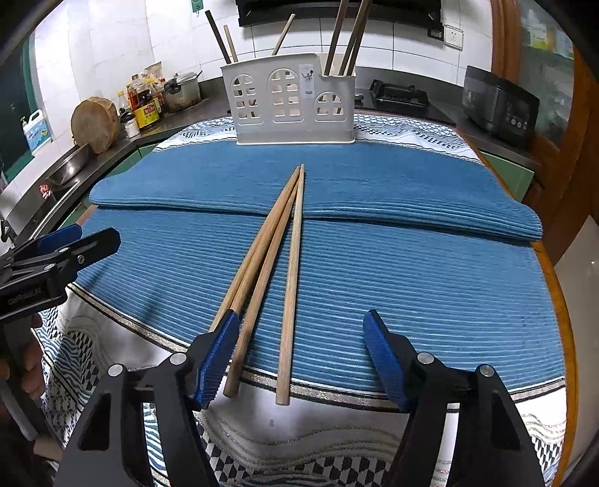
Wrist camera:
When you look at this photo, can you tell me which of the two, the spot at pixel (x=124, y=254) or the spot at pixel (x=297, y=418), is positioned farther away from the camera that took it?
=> spot at pixel (x=124, y=254)
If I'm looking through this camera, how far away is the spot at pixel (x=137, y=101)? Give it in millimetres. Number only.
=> 669
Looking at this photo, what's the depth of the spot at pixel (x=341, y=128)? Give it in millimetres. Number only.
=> 295
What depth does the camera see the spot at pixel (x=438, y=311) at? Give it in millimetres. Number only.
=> 141
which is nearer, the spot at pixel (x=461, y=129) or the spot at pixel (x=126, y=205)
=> spot at pixel (x=126, y=205)
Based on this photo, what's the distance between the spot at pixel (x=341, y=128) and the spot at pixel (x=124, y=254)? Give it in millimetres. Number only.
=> 330
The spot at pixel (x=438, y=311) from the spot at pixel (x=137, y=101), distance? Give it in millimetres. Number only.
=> 1222
